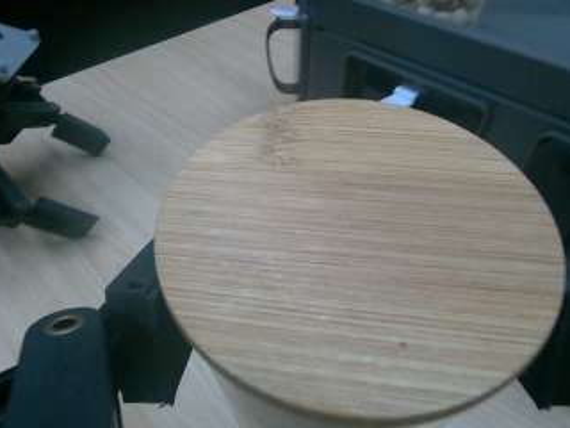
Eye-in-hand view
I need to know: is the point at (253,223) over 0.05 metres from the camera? yes
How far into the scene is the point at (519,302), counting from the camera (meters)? 0.063 metres
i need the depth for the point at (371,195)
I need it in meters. 0.079 metres
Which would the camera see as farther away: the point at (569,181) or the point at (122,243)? the point at (122,243)
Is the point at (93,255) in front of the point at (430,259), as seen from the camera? no
